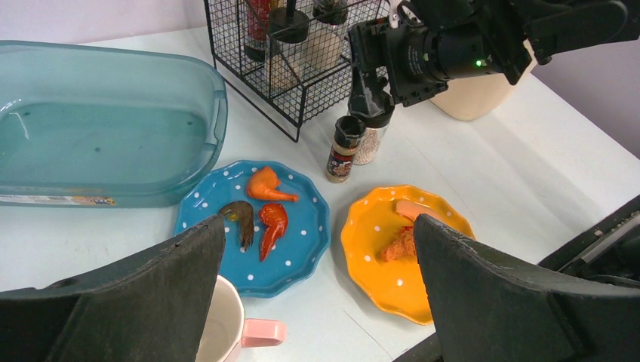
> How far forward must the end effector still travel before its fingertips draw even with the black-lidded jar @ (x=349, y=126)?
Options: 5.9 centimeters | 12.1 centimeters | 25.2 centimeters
25.2 centimeters
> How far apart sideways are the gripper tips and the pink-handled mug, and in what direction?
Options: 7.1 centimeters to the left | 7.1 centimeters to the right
7.1 centimeters to the left
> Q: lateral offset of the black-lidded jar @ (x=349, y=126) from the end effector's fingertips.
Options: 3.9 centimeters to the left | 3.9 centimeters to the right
3.9 centimeters to the right
